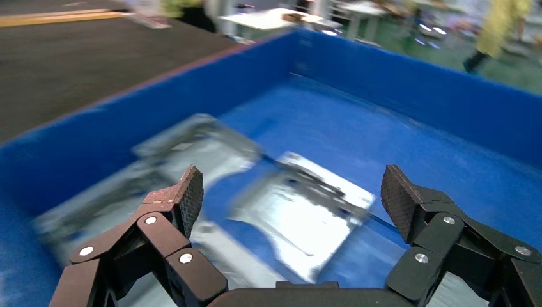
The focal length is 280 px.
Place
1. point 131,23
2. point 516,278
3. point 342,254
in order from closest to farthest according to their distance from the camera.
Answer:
point 516,278 < point 342,254 < point 131,23

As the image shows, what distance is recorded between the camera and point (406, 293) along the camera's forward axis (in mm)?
66

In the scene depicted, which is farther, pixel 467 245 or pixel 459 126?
pixel 459 126

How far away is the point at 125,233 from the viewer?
0.10 metres

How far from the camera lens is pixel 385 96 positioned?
0.43 metres

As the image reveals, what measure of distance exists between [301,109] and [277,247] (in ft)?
0.79

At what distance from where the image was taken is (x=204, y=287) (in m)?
0.07

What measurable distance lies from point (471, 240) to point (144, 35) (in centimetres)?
94.0

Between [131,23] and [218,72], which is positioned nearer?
[218,72]

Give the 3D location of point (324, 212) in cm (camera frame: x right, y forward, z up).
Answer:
(5.1, 27.4, -5.4)

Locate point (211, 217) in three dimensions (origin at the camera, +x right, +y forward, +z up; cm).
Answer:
(-5.7, 26.1, -5.7)

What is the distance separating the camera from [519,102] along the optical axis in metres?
0.33

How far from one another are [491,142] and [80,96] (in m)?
0.67

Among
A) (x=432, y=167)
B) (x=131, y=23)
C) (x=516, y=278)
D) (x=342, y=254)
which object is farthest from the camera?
(x=131, y=23)

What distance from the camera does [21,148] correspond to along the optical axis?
234 millimetres

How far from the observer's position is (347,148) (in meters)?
0.36

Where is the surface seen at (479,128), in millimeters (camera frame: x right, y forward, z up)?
(276, 369, 37)

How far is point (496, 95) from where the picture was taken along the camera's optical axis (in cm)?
34.2

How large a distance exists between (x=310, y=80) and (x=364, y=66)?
10.1cm

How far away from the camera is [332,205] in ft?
0.92

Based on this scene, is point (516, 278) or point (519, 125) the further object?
point (519, 125)

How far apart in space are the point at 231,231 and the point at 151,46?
27.11 inches

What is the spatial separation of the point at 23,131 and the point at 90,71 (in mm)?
237
